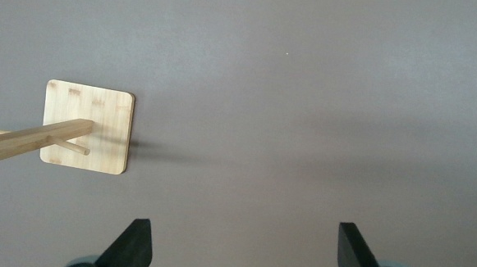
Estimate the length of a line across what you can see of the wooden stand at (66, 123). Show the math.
Actual size: about 15.8 cm
Edges: (61, 164), (72, 82)
Apparent size = sqrt((72 - 61)^2 + (164 - 82)^2) = 83 px
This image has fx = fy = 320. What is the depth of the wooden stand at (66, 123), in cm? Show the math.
Depth = focal length * actual size / apparent size = 320 * 15.8 / 83 = 60.9 cm
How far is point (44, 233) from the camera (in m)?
0.631
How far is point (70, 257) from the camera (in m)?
0.637
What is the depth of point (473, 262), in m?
0.645
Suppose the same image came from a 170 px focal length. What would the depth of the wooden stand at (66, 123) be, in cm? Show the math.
Depth = focal length * actual size / apparent size = 170 * 15.8 / 83 = 32.4 cm
